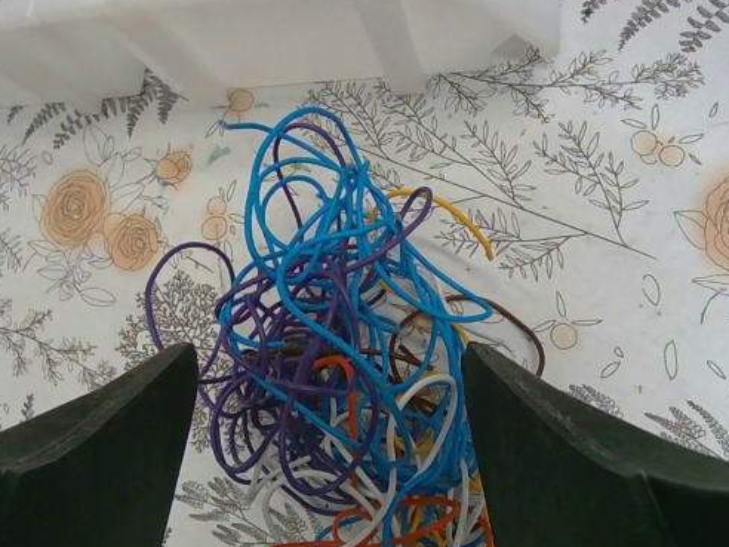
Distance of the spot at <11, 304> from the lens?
277 mm.
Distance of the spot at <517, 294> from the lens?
218 mm.
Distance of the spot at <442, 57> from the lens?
218 mm.
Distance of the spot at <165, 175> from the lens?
269 mm.
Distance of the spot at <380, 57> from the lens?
213 mm.
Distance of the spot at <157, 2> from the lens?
190 mm.
